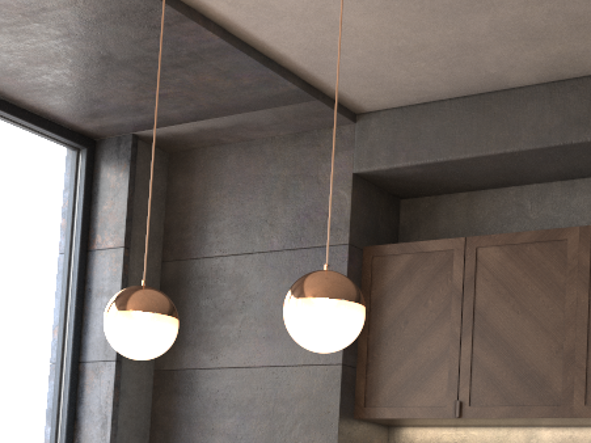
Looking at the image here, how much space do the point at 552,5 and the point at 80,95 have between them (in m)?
2.33

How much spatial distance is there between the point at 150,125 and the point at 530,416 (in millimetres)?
2460

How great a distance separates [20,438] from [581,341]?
9.14 ft

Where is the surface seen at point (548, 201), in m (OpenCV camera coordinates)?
(1.24, -0.10, 5.73)

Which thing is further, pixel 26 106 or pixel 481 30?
pixel 26 106

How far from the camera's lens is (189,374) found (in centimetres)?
610

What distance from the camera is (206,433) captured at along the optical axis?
5942mm

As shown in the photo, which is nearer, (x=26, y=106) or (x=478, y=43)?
(x=478, y=43)

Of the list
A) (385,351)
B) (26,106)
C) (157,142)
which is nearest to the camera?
(385,351)

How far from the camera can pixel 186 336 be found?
617 centimetres

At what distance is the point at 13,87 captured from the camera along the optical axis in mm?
5749

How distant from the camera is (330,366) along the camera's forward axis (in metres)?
5.61

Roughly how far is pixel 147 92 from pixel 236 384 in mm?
1492

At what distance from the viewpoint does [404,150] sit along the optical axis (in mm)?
5689

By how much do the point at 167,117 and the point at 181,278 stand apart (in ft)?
2.83

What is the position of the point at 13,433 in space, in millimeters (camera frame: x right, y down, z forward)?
(-1404, 1046, 5726)

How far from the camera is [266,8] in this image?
191 inches

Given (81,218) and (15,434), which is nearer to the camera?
(15,434)

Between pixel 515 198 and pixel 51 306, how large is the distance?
243 centimetres

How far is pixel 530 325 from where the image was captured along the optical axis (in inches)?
206

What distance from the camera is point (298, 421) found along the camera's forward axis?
5639mm

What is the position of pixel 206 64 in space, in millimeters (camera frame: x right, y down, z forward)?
(-388, -673, 5314)

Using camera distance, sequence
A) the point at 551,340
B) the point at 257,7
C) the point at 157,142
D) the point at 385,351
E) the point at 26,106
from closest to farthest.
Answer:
the point at 257,7, the point at 551,340, the point at 385,351, the point at 26,106, the point at 157,142
